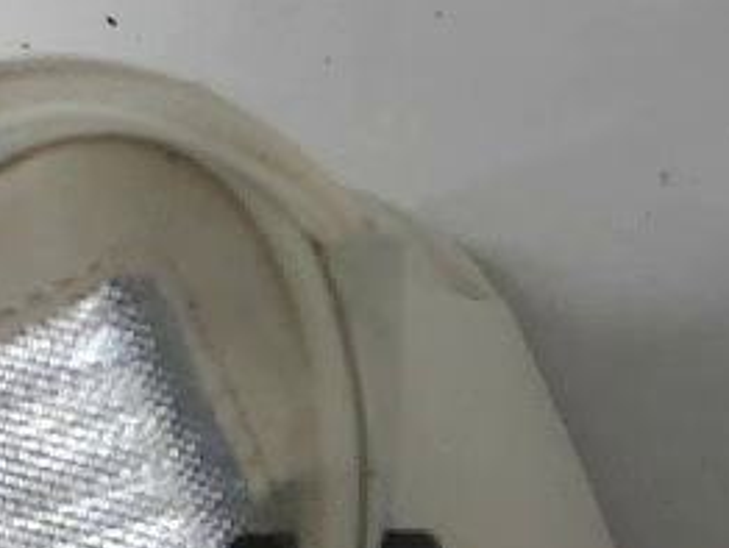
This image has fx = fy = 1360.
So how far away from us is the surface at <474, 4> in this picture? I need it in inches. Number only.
10.1
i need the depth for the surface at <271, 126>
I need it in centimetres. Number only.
26.4
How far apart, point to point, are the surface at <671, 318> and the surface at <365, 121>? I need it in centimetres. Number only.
6.8
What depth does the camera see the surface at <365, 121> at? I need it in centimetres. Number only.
26.1
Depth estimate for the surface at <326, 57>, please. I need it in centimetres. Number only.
26.4
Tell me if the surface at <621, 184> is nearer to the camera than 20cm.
No
